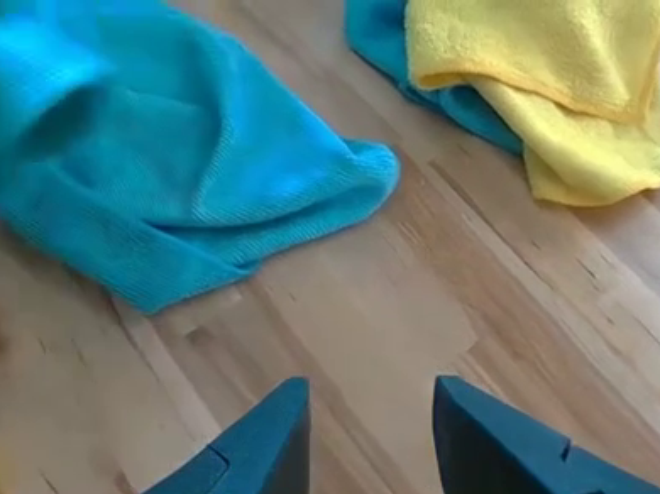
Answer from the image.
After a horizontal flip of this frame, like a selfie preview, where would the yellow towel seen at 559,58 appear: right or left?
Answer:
Left
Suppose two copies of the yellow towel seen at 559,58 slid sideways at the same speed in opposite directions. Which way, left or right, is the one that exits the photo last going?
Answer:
Left
